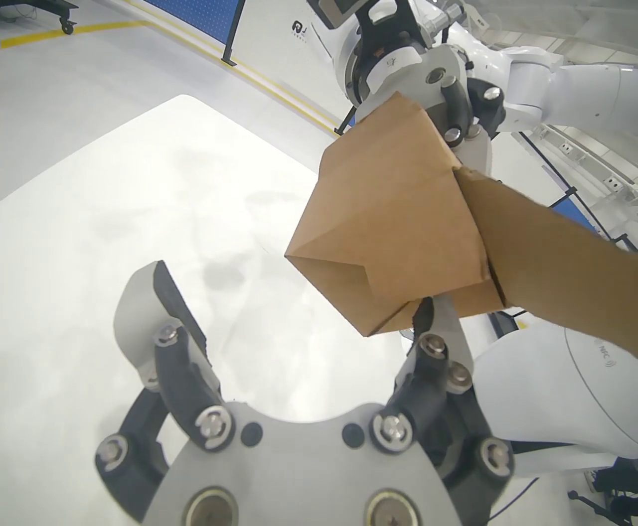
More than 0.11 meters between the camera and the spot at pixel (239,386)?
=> yep
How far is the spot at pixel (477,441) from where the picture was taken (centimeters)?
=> 6.4 centimeters from the camera.
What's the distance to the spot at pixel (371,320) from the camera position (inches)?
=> 5.4 inches from the camera.
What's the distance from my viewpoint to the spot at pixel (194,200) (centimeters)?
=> 37.1 centimeters from the camera.
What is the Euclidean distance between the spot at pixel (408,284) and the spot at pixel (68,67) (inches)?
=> The distance is about 87.0 inches.
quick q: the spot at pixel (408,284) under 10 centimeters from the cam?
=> yep
